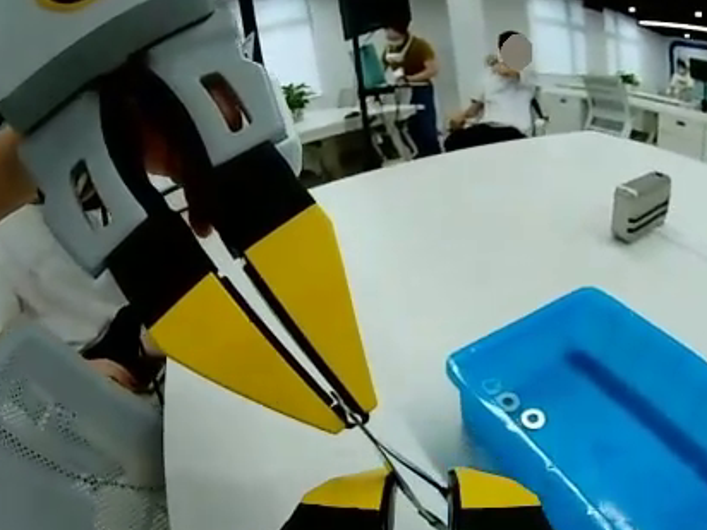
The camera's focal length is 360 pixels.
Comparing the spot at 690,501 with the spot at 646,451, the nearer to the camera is the spot at 690,501.
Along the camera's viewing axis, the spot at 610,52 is 3713 millimetres out.
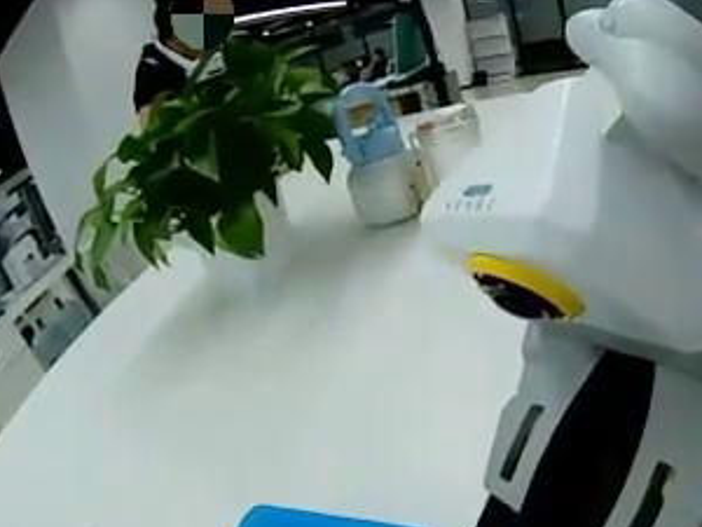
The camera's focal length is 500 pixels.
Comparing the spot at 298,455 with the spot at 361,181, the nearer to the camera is the spot at 298,455.
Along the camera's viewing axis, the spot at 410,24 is 1917 millimetres out.
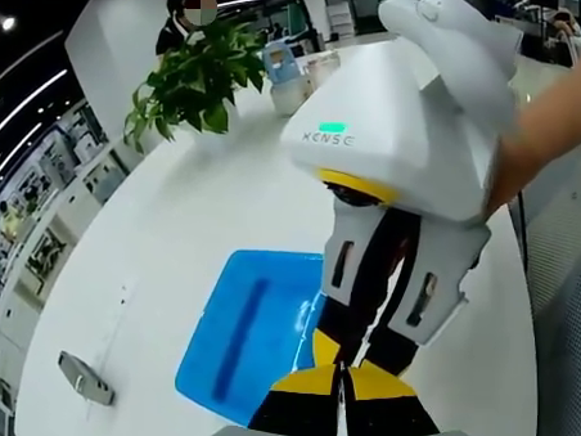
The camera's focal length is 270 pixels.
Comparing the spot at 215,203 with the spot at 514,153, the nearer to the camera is the spot at 514,153.
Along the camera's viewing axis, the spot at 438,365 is 186 millimetres out.
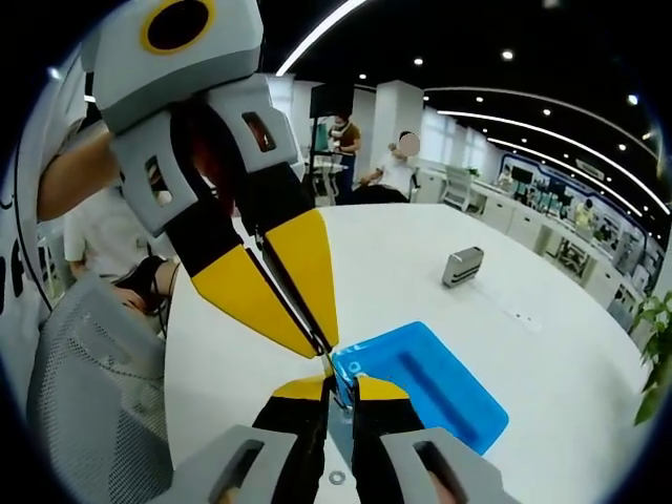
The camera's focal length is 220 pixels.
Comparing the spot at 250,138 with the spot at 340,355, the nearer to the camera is the spot at 250,138.
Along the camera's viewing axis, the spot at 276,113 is 76 millimetres out.
